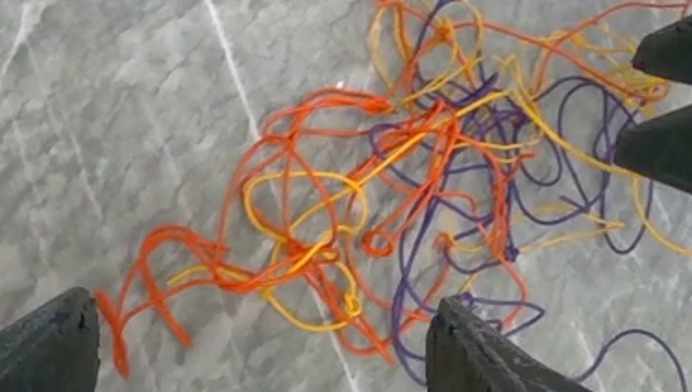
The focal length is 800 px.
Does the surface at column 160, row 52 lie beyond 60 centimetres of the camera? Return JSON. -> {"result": false}
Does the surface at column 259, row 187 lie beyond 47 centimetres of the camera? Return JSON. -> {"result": false}
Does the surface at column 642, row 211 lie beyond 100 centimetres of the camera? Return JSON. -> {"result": false}
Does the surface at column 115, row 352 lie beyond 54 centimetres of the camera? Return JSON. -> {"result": false}
